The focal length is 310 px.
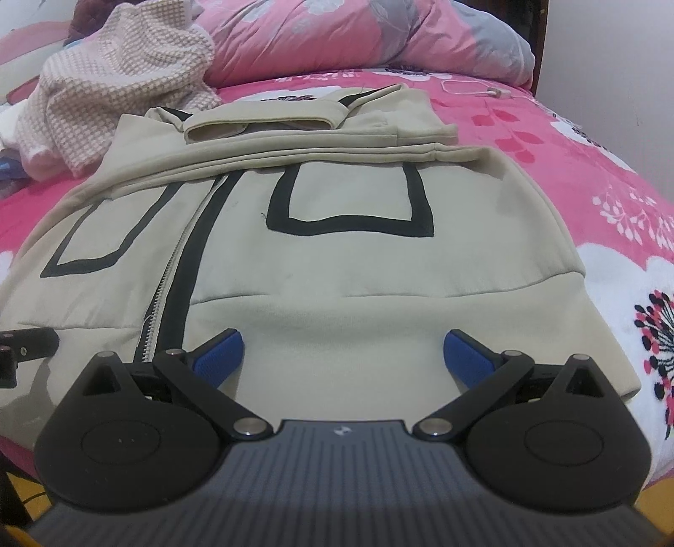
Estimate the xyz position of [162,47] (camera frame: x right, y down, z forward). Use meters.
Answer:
(-0.341, -0.406, 0.423)

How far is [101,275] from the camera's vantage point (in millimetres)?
169

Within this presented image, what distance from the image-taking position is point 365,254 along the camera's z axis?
7.08 inches

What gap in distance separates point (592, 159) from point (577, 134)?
12.5cm

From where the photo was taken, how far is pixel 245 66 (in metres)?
0.553

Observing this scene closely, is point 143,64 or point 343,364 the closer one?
point 343,364

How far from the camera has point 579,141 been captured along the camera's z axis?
39.7 centimetres

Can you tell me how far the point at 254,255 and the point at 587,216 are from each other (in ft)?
0.940

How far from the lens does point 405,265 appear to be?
173mm

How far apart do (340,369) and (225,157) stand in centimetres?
22.8

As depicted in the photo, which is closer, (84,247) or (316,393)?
(316,393)

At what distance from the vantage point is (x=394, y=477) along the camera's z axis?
43 mm

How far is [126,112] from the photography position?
37.5cm

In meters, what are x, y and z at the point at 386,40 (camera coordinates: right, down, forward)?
(0.105, -0.516, 0.604)

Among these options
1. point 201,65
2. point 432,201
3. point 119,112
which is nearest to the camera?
point 432,201

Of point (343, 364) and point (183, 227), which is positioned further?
point (183, 227)

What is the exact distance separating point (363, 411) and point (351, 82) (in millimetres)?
605

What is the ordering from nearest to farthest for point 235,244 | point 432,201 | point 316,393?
point 316,393 → point 235,244 → point 432,201

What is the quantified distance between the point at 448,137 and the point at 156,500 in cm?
31.9

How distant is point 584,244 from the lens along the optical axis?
0.652 ft

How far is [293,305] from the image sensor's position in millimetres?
146

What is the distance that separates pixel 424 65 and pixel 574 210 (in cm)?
63.3

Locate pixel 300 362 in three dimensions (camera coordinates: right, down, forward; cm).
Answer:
(-1.8, 4.4, 13.0)
